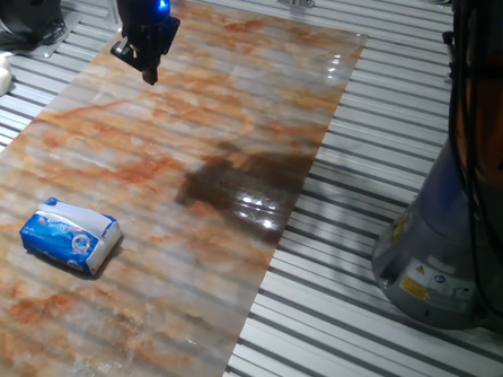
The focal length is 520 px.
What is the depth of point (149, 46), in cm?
77.0
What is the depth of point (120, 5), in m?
0.71
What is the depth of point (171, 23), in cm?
80.0
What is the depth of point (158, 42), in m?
0.78
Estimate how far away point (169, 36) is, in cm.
80.5
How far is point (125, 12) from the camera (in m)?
0.72
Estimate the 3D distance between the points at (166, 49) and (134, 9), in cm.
11.8
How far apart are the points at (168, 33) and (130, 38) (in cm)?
8.6
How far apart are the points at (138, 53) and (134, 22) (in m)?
0.08
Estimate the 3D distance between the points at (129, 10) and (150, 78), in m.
0.14
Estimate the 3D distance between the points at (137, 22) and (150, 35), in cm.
3.9
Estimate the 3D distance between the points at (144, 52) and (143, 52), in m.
0.005
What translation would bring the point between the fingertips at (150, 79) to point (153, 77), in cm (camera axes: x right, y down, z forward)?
0.6, -0.3, -0.4
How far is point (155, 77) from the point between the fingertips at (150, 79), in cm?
1.0
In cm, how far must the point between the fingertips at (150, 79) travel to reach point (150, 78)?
2.0
